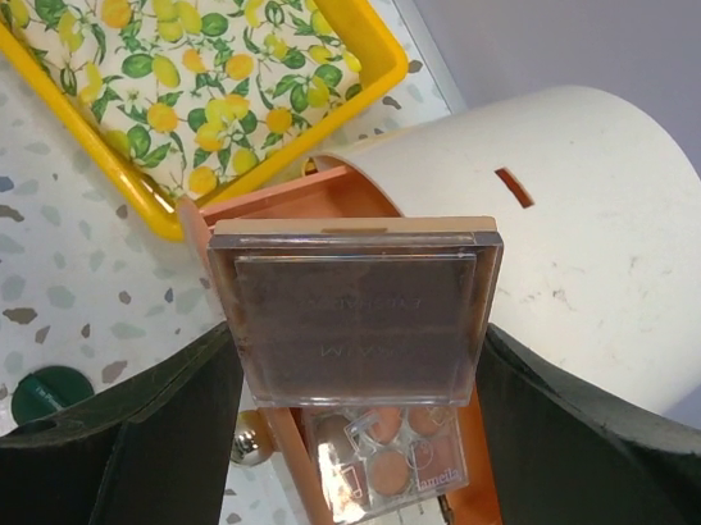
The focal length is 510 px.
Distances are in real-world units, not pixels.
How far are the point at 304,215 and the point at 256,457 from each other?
0.372 feet

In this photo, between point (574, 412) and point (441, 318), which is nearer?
point (574, 412)

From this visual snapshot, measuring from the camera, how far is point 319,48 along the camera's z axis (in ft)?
1.410

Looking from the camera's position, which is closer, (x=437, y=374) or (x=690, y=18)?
(x=437, y=374)

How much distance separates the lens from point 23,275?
1.196 feet

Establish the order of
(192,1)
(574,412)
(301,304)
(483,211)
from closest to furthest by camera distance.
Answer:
(574,412) < (301,304) < (483,211) < (192,1)

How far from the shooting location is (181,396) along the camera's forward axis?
9.2 cm

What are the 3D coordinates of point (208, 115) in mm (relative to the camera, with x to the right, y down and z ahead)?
(-110, -113, 393)

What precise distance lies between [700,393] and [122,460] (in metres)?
0.511

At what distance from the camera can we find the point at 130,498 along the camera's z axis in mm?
72

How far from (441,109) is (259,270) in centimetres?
42.6

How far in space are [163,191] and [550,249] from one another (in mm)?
288

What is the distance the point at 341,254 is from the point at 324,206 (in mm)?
144

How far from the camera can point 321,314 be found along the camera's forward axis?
125mm

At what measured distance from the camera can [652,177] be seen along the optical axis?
0.787 ft

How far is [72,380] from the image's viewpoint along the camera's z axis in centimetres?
36.3

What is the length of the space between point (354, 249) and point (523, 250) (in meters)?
0.118

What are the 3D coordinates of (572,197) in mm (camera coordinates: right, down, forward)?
(100, -29, 224)

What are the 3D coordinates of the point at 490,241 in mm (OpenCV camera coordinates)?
(31, -5, 110)

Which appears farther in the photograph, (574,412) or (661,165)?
(661,165)

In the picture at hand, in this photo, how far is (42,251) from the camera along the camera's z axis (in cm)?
37.0

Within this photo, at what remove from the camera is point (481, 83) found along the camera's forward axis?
487 mm

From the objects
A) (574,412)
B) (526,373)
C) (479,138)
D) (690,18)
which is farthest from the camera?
(690,18)
